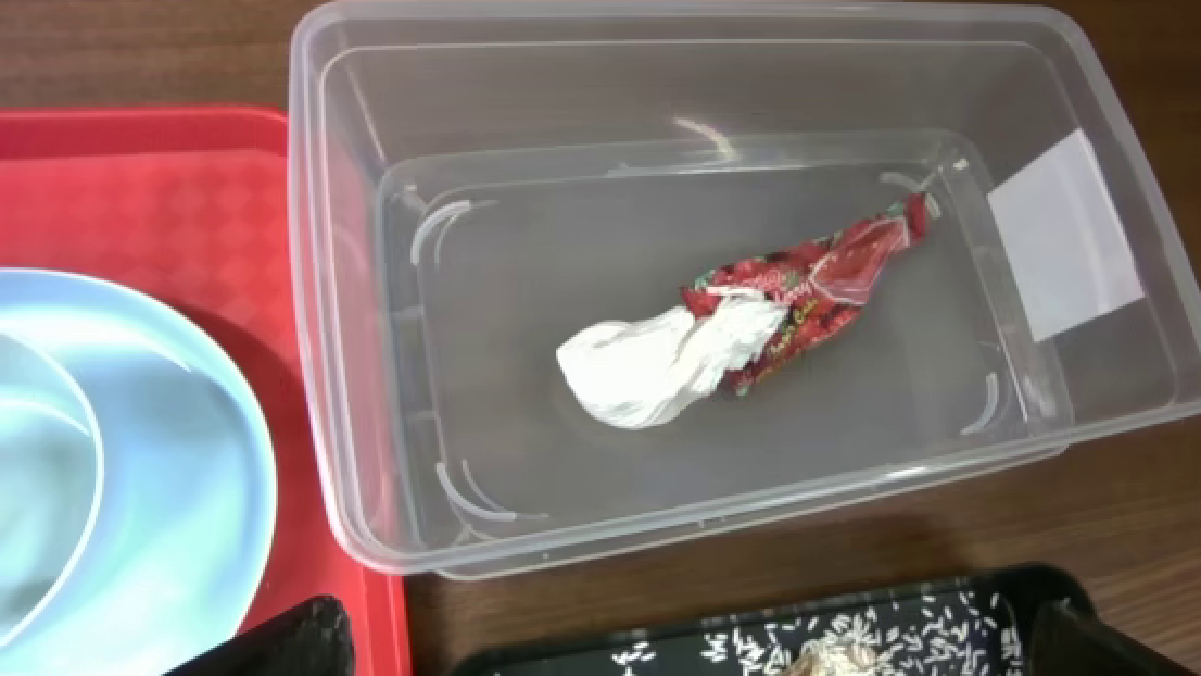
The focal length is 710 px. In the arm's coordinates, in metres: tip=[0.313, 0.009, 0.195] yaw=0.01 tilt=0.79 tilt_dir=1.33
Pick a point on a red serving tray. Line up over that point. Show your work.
Red serving tray: pixel (142, 190)
Where the gripper would land: (566, 618)
Offset right in the image ~ -0.187 m
Offset up in the image ~ 0.167 m
Image right, in the arm's axes = (cos(yaw), sin(yaw)) = (cos(0.01), sin(0.01)) = (1.000, 0.010)
Image up, in the arm's axes = (-sin(yaw), cos(yaw)) = (-0.010, 1.000)
Move = offset right * image right + offset up * image up = -0.187 * (1.000, 0.010) + 0.167 * (-0.010, 1.000) = (-0.189, 0.165) m
New position = tip + move = (0.313, 0.009) + (-0.189, 0.165) = (0.124, 0.174) m
Distance to move = sqrt((-0.189)**2 + 0.165**2) = 0.251 m
Lined up already (within 0.02 m)? 0.251 >= 0.02, so no
